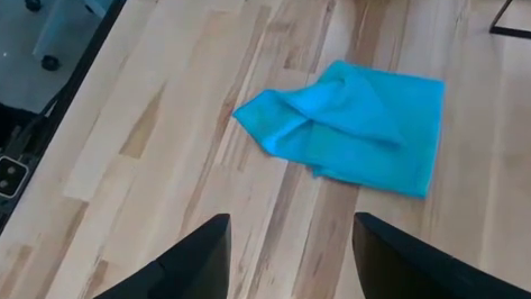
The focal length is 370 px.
teal cloth position in the image	(350, 126)
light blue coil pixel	no light blue coil in this image
